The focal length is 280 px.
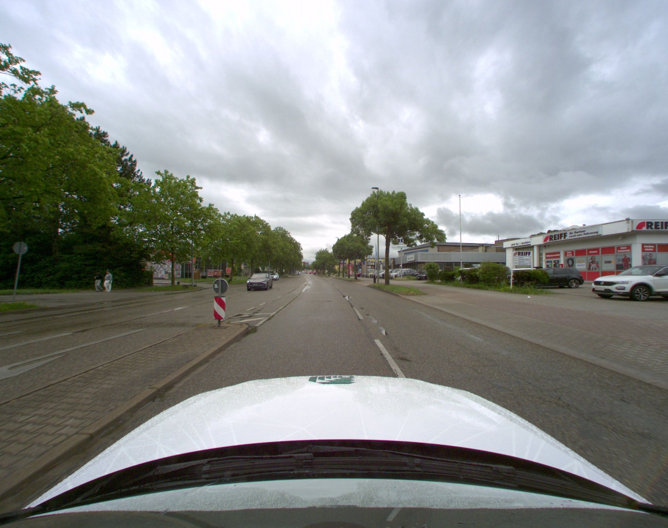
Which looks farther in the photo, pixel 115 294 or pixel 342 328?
pixel 115 294

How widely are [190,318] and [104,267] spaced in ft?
73.9

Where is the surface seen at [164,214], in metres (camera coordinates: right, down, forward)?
(-14.48, -4.12, 23.53)

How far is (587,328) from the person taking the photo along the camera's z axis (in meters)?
6.81

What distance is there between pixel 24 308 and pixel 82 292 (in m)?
12.4

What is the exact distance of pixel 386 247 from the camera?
80.1 feet

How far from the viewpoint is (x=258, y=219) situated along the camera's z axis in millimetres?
55724

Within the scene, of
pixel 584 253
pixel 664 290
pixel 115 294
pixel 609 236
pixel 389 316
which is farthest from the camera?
pixel 584 253

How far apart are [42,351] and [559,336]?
36.7 feet

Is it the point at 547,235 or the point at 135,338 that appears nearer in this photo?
the point at 135,338

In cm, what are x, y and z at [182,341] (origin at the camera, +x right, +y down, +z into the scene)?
(-335, 170, 605)

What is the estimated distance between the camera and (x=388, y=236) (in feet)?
79.0

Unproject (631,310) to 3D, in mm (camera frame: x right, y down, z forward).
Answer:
(9562, 1480, 9154)

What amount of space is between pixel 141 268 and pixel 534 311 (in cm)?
3367

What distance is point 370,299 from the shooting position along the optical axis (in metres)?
15.7

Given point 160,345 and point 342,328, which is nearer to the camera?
point 160,345

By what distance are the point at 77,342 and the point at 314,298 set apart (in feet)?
38.2

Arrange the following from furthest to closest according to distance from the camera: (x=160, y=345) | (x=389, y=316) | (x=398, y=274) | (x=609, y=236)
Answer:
(x=398, y=274) > (x=609, y=236) > (x=389, y=316) > (x=160, y=345)

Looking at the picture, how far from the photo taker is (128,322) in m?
9.17

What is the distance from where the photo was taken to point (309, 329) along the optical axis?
25.6 feet

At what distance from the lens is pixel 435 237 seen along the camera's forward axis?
22.6 meters

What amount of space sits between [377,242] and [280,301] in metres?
16.6

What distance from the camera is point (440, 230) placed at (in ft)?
73.5
